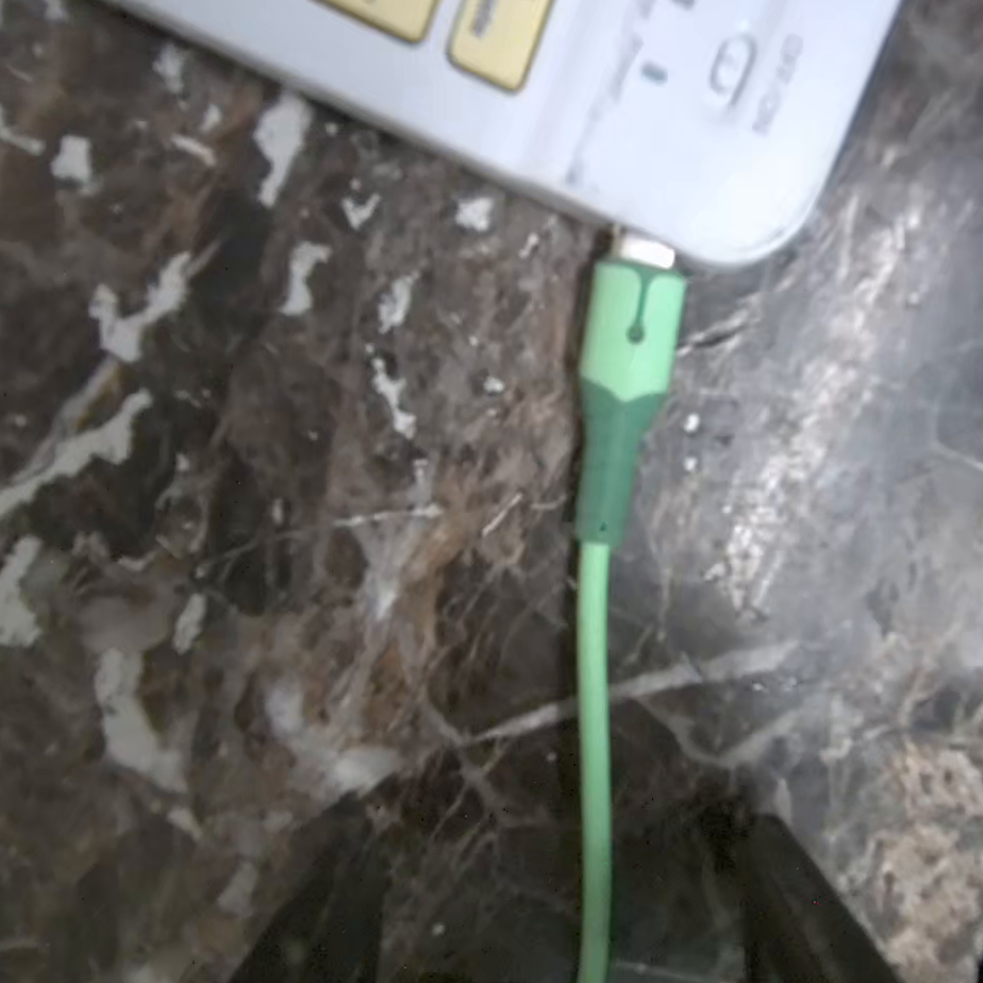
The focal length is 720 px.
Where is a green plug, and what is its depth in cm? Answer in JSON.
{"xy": [639, 296], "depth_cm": 8.3}
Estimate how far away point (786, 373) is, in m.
0.09
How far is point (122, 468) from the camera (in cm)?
9.1
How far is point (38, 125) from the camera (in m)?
0.09
